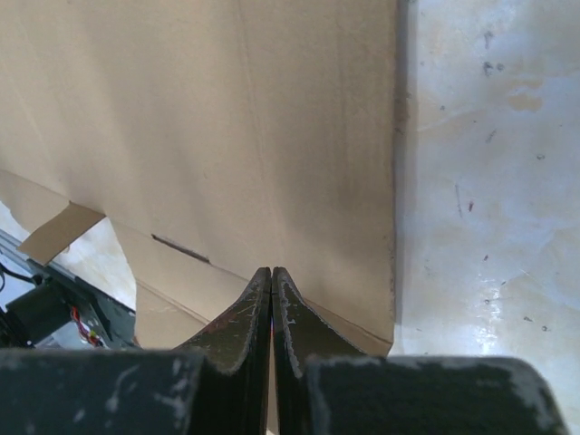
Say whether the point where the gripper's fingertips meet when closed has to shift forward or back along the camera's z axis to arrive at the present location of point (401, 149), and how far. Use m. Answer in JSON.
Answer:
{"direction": "back", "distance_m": 0.023}

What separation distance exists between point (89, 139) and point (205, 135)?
0.401 feet

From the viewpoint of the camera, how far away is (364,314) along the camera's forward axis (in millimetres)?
173

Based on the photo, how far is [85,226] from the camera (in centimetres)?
30.5

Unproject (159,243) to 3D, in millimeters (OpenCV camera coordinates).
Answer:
(-91, 18, 270)

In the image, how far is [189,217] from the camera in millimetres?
227

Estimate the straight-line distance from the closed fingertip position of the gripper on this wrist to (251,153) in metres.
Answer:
0.054

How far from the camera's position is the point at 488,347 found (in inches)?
5.64

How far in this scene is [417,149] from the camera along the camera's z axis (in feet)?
0.403

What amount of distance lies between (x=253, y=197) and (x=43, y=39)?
171mm

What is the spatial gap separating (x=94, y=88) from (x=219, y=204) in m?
0.104

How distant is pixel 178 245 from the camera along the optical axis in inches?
9.97

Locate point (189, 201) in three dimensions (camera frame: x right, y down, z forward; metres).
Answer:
(-0.056, -0.009, 0.219)

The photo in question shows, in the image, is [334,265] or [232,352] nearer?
[232,352]

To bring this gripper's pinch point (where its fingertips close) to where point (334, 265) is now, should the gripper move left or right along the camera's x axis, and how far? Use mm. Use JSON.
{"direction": "right", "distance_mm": 26}

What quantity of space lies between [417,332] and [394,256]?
0.037 m

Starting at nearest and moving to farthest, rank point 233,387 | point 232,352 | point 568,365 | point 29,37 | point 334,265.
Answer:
point 233,387
point 232,352
point 568,365
point 334,265
point 29,37

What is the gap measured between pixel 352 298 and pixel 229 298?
9.9 cm

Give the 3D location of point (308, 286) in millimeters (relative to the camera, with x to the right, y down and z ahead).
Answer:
(9, 33, 189)

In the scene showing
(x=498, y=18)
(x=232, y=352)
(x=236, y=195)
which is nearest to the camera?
(x=232, y=352)

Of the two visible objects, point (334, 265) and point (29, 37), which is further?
point (29, 37)

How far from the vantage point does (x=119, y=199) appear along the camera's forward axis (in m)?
0.276

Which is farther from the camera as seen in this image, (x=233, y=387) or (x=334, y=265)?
(x=334, y=265)

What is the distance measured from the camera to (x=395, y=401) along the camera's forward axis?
0.101 ft

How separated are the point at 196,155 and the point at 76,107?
0.369ft

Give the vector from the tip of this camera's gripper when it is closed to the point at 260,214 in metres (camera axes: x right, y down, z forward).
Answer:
(-0.007, -0.023, 0.037)

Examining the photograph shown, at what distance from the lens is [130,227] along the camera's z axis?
0.937ft
